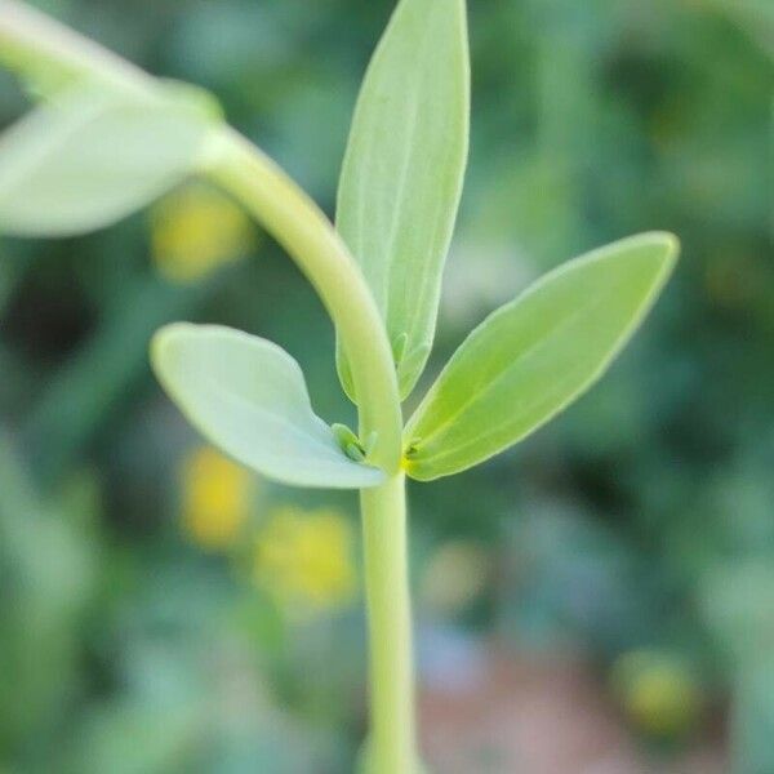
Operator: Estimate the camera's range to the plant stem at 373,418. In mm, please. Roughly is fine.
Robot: 157 mm
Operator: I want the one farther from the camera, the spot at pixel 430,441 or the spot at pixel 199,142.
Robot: the spot at pixel 430,441
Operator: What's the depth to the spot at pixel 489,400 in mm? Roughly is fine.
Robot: 168 mm
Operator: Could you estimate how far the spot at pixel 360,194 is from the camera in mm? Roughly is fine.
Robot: 170 mm
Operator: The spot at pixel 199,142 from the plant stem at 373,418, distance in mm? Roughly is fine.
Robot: 34 mm
